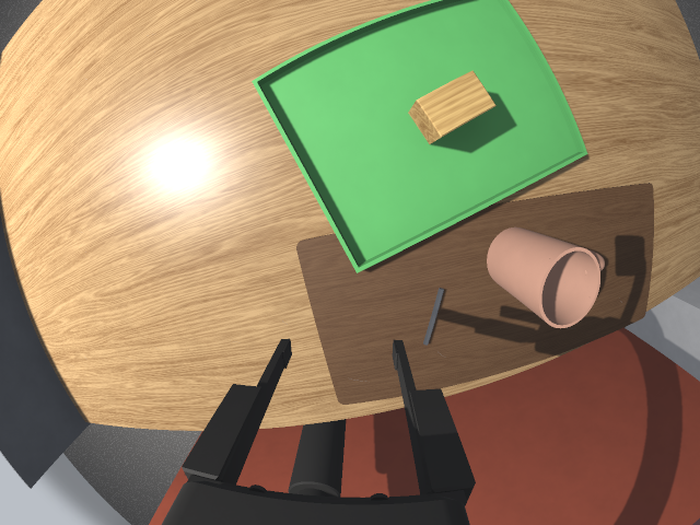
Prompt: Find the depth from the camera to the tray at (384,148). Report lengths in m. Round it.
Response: 0.28 m

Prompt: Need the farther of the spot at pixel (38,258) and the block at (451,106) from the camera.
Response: the spot at pixel (38,258)

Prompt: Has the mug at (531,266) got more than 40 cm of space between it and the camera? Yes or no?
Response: no

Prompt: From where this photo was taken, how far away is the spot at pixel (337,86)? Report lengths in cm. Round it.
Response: 27 cm

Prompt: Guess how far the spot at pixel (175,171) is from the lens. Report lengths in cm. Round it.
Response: 30 cm

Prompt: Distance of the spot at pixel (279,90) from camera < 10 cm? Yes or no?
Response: no

